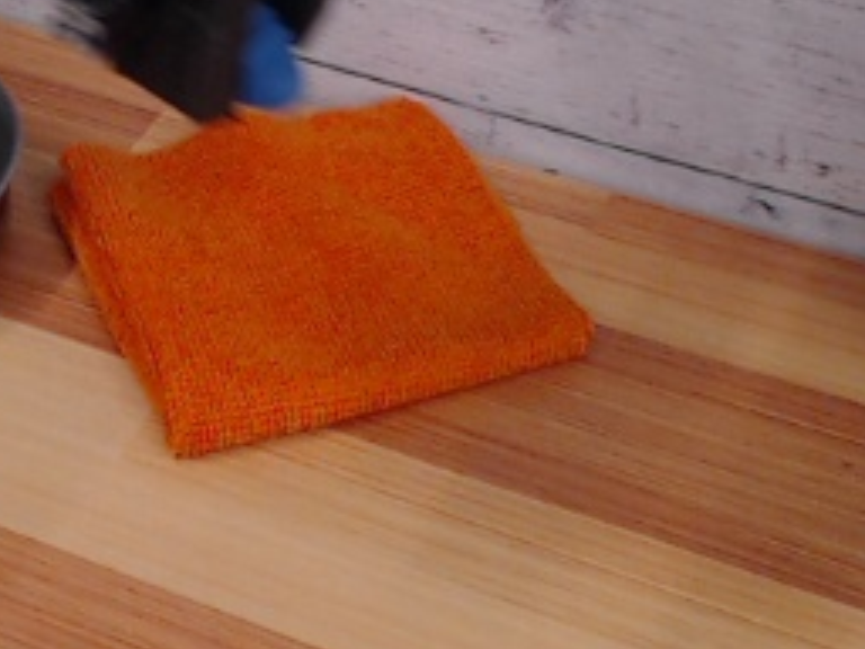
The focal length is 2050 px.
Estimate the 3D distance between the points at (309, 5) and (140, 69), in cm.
3.7
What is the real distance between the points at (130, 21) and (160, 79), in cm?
4.2
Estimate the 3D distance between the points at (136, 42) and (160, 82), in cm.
0.9
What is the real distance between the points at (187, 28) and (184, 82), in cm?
2.5
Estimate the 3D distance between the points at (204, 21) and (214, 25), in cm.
0.2
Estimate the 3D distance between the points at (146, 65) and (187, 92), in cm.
1.5
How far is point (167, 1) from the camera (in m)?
0.367
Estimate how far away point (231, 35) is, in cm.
37.5
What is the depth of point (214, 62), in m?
0.377
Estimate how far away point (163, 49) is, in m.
0.391
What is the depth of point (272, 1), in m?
0.413
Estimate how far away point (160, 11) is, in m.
0.384
